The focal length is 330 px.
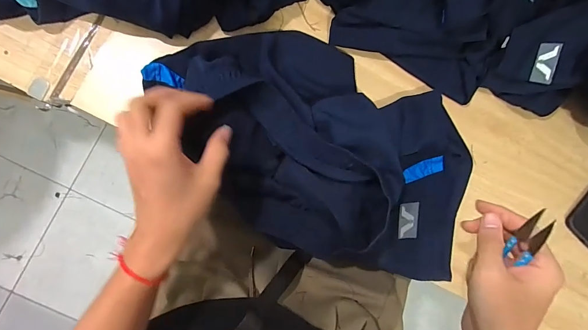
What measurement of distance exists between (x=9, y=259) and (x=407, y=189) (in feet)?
4.644

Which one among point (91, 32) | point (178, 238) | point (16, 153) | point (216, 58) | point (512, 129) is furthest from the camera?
point (16, 153)

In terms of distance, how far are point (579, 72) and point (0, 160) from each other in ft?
5.393

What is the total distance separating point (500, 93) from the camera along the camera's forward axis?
50.2 cm

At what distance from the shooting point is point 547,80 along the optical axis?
46.5cm

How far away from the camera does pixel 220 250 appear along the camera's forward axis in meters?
0.491

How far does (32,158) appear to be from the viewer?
3.928 feet

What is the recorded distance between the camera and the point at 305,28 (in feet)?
1.601

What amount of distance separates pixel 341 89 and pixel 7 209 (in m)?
1.357

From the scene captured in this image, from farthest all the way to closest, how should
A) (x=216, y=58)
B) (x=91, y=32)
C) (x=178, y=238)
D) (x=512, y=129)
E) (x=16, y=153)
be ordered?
(x=16, y=153) > (x=512, y=129) > (x=91, y=32) > (x=216, y=58) > (x=178, y=238)

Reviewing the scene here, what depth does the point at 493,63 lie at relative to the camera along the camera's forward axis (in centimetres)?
48.7

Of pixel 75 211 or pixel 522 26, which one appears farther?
pixel 75 211

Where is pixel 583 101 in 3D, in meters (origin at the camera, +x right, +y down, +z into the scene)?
(0.450, -0.099, 0.509)

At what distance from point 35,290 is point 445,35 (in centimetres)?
154.0

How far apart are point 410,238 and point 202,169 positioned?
1.081ft

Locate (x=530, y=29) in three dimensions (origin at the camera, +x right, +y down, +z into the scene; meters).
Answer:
(0.334, -0.191, 0.459)

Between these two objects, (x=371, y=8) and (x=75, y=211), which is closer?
(x=371, y=8)

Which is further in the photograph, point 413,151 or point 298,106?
point 413,151

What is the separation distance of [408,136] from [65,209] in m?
1.287

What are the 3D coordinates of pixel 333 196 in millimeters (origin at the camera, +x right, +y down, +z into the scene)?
(54, 42, 444)

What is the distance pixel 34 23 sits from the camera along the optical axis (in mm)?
439

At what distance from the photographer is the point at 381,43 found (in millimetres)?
487

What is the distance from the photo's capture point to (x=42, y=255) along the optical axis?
3.993 ft
